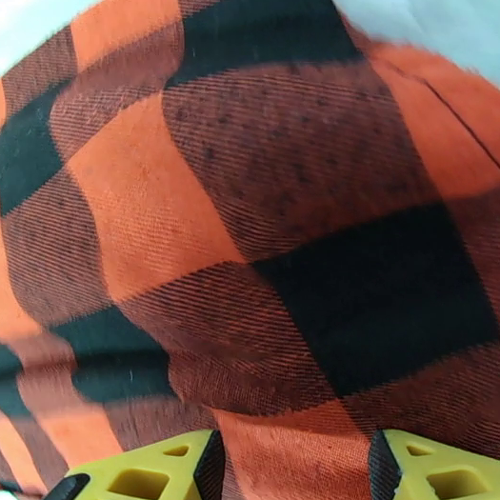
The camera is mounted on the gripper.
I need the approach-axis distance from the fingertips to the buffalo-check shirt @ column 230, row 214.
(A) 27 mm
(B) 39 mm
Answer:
A
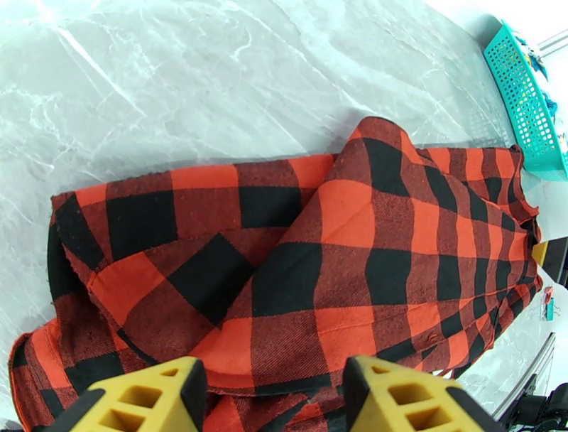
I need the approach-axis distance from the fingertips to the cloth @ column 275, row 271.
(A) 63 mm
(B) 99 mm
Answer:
A
